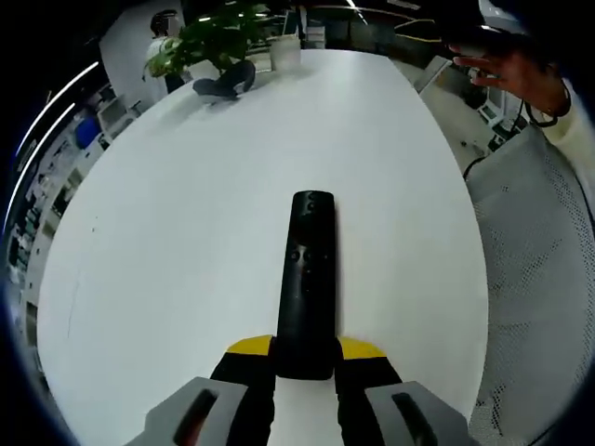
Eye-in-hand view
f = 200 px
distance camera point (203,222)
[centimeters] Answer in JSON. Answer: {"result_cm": 19}
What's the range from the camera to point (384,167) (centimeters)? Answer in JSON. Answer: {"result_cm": 21}
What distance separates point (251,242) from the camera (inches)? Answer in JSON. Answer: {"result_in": 7}
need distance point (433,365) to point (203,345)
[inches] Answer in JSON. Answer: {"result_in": 7}
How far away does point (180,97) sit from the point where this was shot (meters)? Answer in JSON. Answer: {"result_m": 0.49}
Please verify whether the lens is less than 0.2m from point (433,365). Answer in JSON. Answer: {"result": true}
